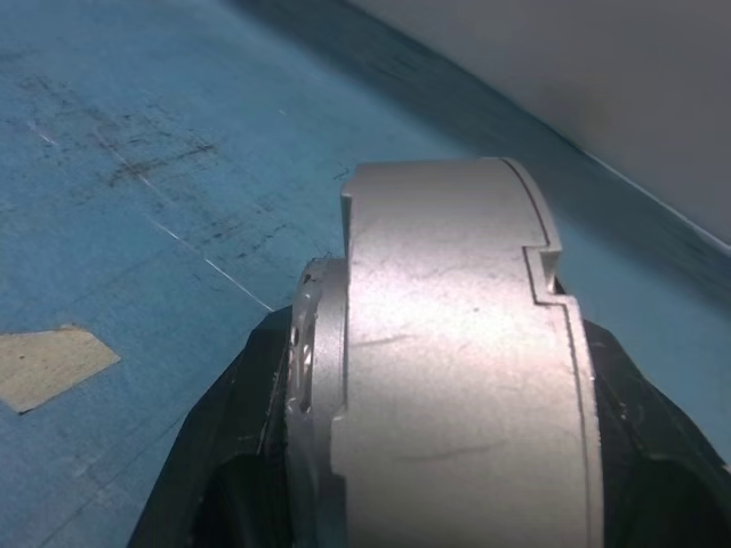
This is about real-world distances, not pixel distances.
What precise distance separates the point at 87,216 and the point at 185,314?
0.053 metres

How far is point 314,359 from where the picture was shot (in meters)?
0.067

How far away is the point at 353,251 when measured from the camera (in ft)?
0.222

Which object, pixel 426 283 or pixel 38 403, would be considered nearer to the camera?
pixel 426 283

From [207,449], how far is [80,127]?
0.592 ft

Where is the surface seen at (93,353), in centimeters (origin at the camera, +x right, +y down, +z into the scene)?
(-7.4, 2.1, 12.0)

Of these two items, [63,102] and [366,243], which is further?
[63,102]

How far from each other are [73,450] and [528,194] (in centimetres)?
11.2

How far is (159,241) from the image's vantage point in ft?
0.518

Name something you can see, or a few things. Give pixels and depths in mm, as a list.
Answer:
- motor housing (457,354): 60 mm

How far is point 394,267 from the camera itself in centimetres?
6.6

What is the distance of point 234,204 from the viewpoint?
0.618 ft

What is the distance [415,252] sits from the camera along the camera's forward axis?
0.220ft

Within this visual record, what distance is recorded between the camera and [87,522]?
0.094 meters

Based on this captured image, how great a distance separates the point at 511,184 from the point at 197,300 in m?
0.109

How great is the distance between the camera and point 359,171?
8.0cm

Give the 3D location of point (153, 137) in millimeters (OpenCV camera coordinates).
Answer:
(-96, -62, 200)

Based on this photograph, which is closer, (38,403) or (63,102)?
(38,403)
